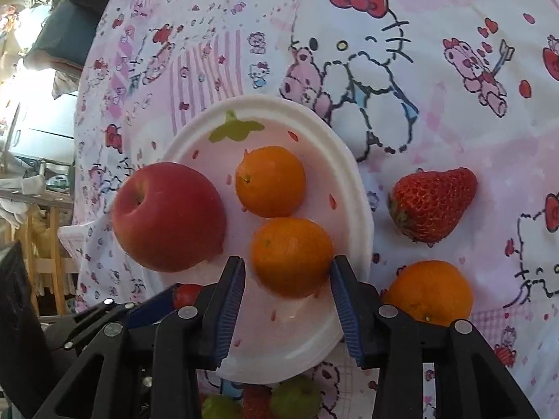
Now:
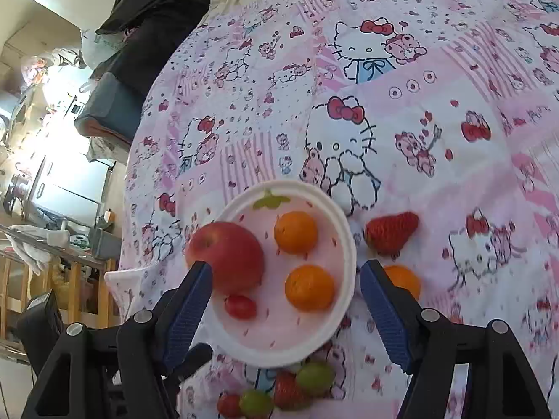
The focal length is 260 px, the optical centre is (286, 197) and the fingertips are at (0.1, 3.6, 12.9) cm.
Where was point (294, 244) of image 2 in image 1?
[266, 201]
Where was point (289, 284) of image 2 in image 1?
[257, 260]
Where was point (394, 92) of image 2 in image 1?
out of view
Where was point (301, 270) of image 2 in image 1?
[276, 241]
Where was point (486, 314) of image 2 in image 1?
[542, 346]
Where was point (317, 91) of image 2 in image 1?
out of view
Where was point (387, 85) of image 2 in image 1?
out of view
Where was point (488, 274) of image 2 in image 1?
out of view
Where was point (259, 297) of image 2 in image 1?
[218, 273]
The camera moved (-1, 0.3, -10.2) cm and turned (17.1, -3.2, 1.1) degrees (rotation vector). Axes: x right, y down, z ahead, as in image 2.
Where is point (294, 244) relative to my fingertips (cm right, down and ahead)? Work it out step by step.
Match in image 1: (266, 201)
Lens distortion: small
With the camera's turn undone = (266, 201) rotated by (-17.1, 3.2, -1.1) degrees = (281, 282)
Parallax in y = 282 - 244 = 38 px
Pixels from centre = 282 - 197 = 85 px
Depth = (focal length · move down - pixels from centre · move ahead) / parallax = (260 · 0.3 - 85 · (-10.2)) / 38 = (78 - (-867)) / 38 = 945 / 38 = 24.9 cm
Right of the camera = (x - centre x) · depth / focal length = (294 - 286) · 24.9 / 260 = 0.8 cm
Down from the camera = (y - centre y) · depth / focal length = (244 - 197) · 24.9 / 260 = 4.5 cm
Offset = (right, down, depth) - fingertips = (0.8, 4.5, 24.9) - (0.1, 3.6, 12.9) = (0.7, 0.9, 12.0) cm
Between the fingers? no
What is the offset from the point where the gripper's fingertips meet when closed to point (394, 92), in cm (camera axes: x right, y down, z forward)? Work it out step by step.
Match in image 1: out of view, so can't triangulate
Depth by eye ≈ 24.3 cm
Right of the camera ≈ 11.5 cm
Down from the camera ≈ -11.2 cm
Offset = (right, down, depth) - fingertips = (11.5, -11.2, 24.3) - (0.1, 3.6, 12.9) = (11.4, -14.8, 11.4) cm
Between the fingers? no
